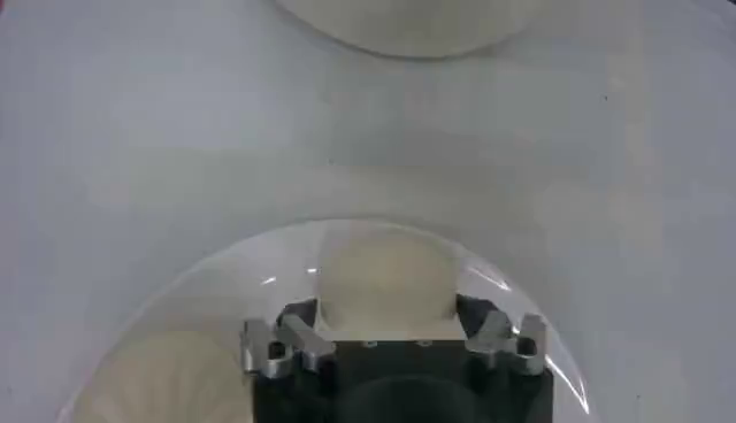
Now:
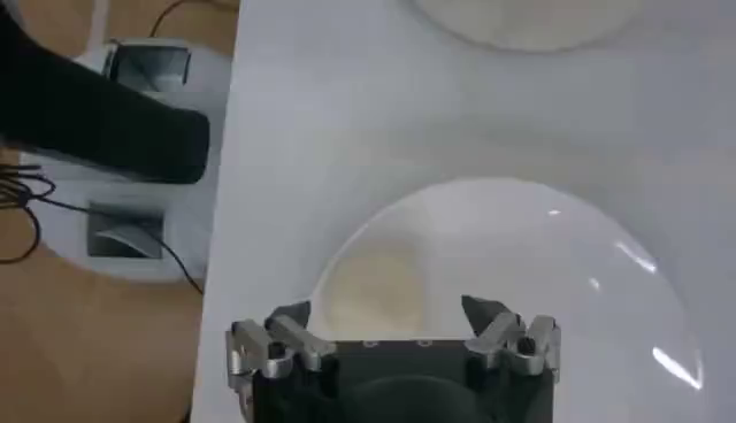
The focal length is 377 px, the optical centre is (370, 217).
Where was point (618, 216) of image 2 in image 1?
[515, 264]
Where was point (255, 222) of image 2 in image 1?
[10, 284]
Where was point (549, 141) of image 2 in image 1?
[432, 170]
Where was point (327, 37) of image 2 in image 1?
[143, 25]
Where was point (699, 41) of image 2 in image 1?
[601, 57]
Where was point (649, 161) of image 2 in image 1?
[550, 195]
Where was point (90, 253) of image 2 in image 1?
out of view
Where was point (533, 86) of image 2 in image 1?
[414, 100]
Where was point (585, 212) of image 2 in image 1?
[471, 264]
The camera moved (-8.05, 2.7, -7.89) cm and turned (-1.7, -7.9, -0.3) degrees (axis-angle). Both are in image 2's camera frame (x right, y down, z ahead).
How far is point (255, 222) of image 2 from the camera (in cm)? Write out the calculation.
Match in image 1: (10, 284)
Lens distortion: small
Without the rotation = (10, 284) rotated by (1.7, 7.9, 0.3) degrees = (99, 264)
Parallax in x = 99 - 255 = -156 px
Pixels from centre = 99 - 370 = -271 px
Depth = (focal length * move right - pixels from centre * move ahead) / parallax = (377 * (-8.05) - (-271) * (-7.89)) / (-156) = (-3034.85 - 2138.19) / (-156) = -5173.04 / (-156) = 33.2 cm
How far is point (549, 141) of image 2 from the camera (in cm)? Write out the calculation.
Match in image 1: (432, 170)
Lens distortion: small
Without the rotation = (432, 170) rotated by (1.7, 7.9, 0.3) degrees = (488, 157)
Parallax in x = 488 - 549 = -61 px
Pixels from centre = 488 - 370 = 118 px
Depth = (focal length * move right - pixels from centre * move ahead) / parallax = (377 * (-8.05) - 118 * (-7.89)) / (-61) = (-3034.85 - (-931.02)) / (-61) = -2103.83 / (-61) = 34.5 cm
